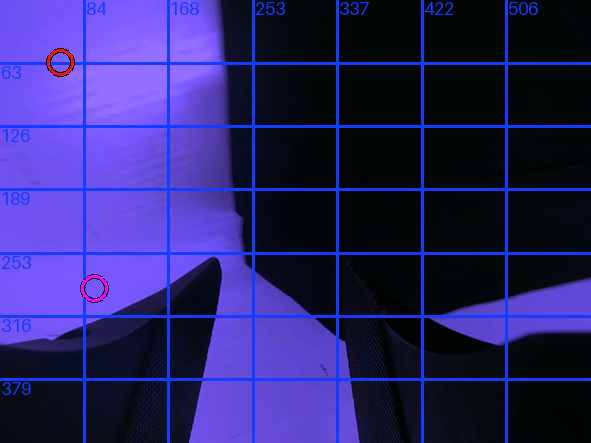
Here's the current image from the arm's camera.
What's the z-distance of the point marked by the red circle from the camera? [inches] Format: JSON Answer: {"estimate_in": 5.5}
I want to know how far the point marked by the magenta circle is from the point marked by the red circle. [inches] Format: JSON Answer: {"estimate_in": 4.1}
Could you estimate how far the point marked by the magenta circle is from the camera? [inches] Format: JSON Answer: {"estimate_in": 7.2}
